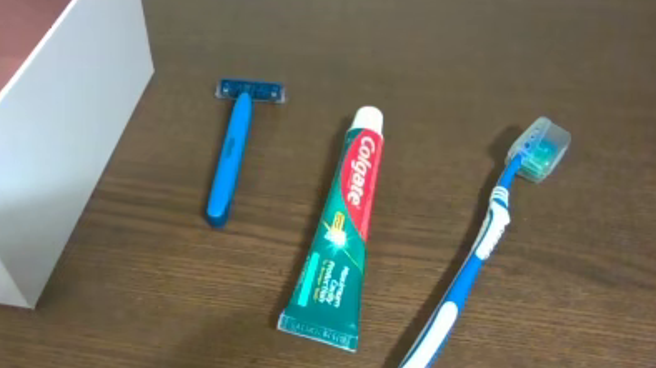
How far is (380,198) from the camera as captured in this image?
29.6 centimetres

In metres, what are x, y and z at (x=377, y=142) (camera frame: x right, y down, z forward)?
(0.025, -0.022, 0.297)

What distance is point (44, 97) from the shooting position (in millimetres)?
223

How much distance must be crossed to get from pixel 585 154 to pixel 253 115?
195mm

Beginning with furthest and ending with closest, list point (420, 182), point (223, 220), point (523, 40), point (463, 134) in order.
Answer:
point (523, 40)
point (463, 134)
point (420, 182)
point (223, 220)

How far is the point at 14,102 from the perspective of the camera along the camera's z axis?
20.0 cm

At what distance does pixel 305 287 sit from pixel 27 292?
4.92 inches

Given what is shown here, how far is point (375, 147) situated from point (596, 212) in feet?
0.395

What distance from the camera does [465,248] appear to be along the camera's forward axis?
0.276 metres

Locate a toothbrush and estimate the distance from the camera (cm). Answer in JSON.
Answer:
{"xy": [475, 262], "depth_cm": 26.0}

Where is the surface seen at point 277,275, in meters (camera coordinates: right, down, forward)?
(-0.025, 0.044, 0.255)

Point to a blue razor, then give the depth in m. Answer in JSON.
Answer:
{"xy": [228, 155], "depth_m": 0.290}

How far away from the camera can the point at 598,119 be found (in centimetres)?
35.7

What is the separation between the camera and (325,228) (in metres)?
0.257

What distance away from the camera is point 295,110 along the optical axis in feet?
1.125

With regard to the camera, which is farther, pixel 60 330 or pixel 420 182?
pixel 420 182

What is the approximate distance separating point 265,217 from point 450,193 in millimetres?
101

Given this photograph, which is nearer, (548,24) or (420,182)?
(420,182)

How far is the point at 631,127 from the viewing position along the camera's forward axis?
0.354 metres

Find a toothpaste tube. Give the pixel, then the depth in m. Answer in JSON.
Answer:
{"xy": [338, 230], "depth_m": 0.256}
